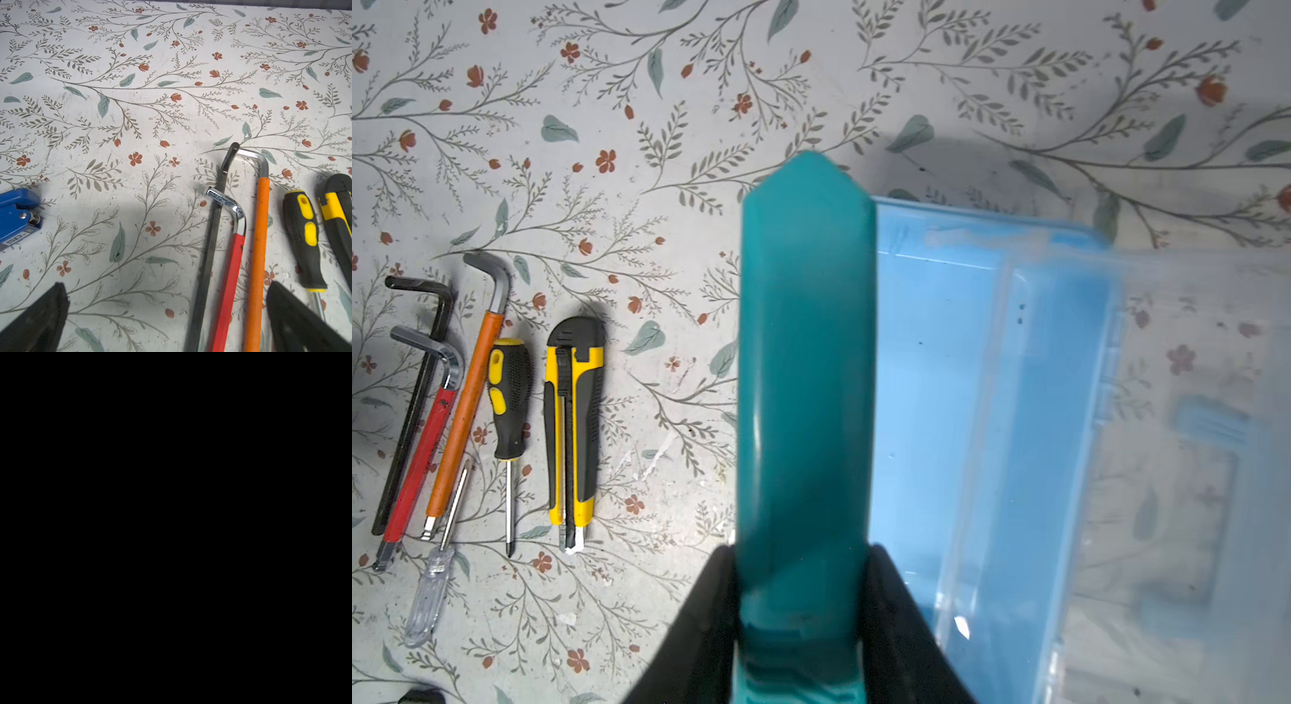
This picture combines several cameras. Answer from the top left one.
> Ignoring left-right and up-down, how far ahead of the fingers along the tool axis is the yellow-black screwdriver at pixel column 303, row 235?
About 8.0 centimeters
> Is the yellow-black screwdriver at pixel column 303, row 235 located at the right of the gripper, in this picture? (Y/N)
Y
